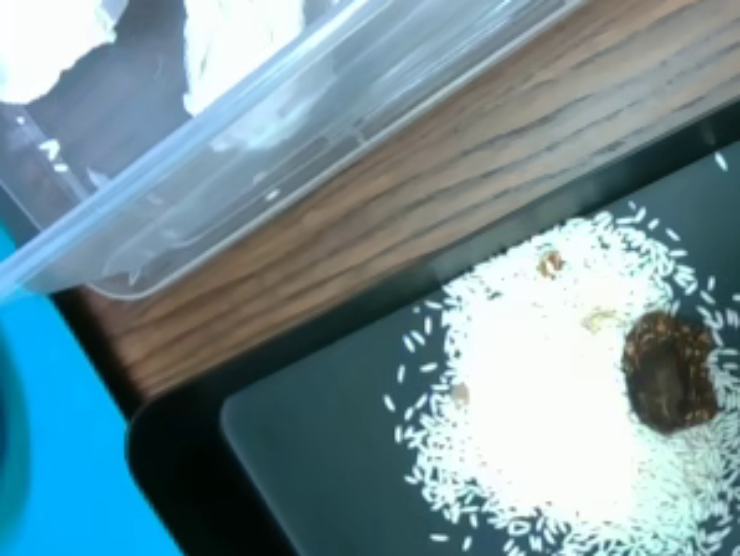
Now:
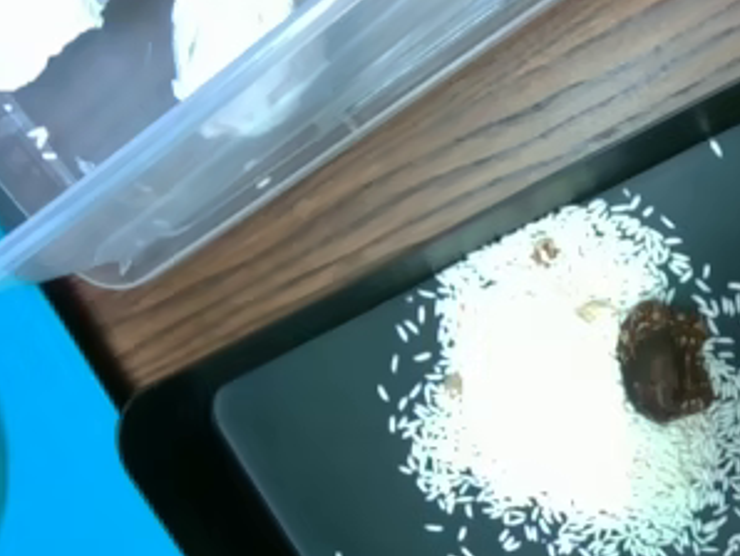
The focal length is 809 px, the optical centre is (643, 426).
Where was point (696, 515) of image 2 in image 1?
[700, 525]
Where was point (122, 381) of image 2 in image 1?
[131, 390]
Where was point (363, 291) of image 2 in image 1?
[370, 303]
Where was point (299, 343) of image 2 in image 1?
[306, 354]
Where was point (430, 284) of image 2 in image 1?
[437, 295]
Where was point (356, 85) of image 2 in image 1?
[364, 99]
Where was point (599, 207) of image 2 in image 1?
[605, 219]
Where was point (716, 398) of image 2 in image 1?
[720, 409]
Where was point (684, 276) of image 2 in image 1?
[688, 288]
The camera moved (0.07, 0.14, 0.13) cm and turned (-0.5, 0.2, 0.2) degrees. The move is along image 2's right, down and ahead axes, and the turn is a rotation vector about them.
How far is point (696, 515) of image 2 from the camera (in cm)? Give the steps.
Same point in image 1: (700, 525)
Lens distortion: small
Without the rotation = (700, 525) rotated by (0.5, -0.2, -0.2) degrees = (697, 518)
Disparity in y = 518 - 515 = 3 px, too small to triangulate
Depth ≈ 31.2 cm
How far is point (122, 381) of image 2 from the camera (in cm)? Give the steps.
Same point in image 1: (131, 390)
Lens distortion: small
Without the rotation = (131, 390) rotated by (0.5, -0.2, -0.2) degrees = (127, 385)
Disparity in x = 127 - 122 = 5 px, too small to triangulate
Depth ≈ 31.8 cm
